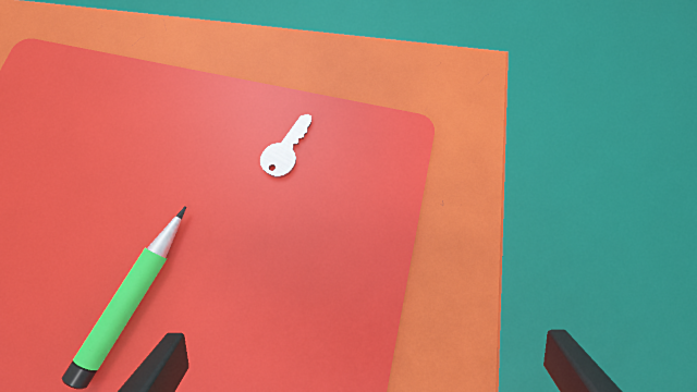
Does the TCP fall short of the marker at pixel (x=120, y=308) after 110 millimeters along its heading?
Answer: nope
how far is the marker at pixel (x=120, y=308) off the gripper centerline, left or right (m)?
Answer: Probably 0.117 meters left.
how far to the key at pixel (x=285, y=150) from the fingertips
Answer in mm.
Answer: That's about 146 millimeters.
